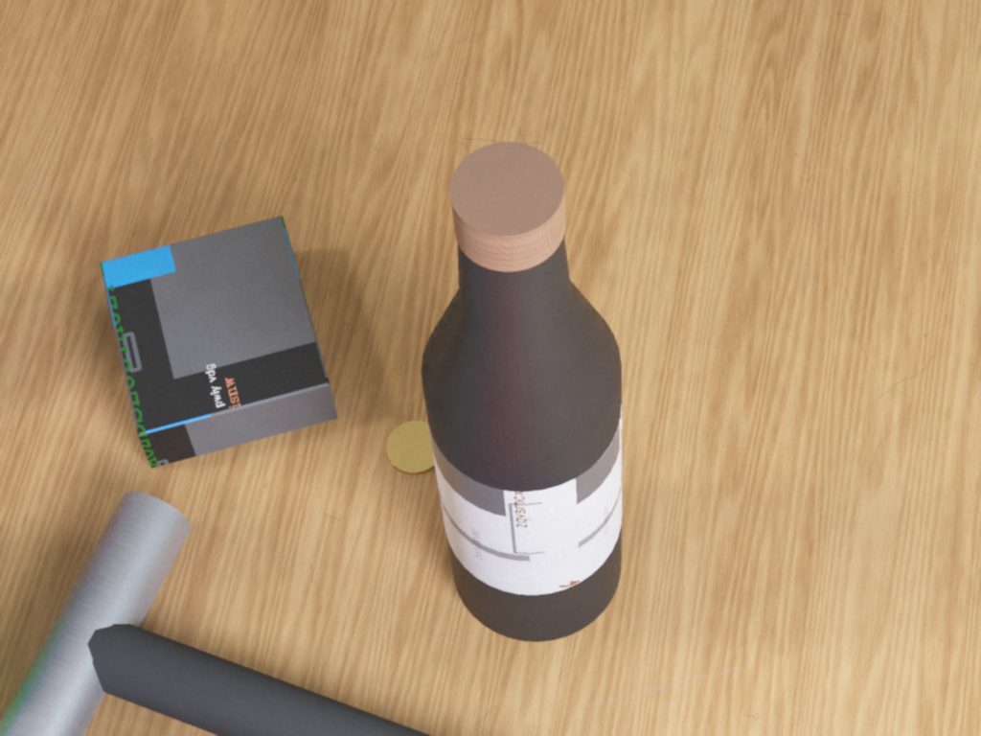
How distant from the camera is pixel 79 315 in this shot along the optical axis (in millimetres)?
823

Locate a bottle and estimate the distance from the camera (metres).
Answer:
(524, 408), 0.614 metres

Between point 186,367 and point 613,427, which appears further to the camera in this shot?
point 186,367

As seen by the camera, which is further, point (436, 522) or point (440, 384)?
point (436, 522)

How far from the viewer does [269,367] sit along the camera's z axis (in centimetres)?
77.6

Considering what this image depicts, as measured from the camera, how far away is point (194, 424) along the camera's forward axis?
769mm

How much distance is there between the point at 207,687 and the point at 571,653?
126 mm

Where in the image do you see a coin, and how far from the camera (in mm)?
(410, 448), 784 mm

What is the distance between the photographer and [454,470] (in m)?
0.65

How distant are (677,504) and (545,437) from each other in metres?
0.16

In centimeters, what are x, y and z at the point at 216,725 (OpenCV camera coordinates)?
(-9.1, 11.9, 71.6)

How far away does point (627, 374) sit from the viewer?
0.80 meters

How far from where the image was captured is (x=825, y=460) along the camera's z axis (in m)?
0.78

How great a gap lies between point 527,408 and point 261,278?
0.21 meters

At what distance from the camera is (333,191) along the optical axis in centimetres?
84.6

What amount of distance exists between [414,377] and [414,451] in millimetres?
33

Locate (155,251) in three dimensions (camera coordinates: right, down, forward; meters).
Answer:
(-0.126, -0.044, 0.804)

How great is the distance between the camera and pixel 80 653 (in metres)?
0.72

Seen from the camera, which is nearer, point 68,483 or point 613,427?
point 613,427
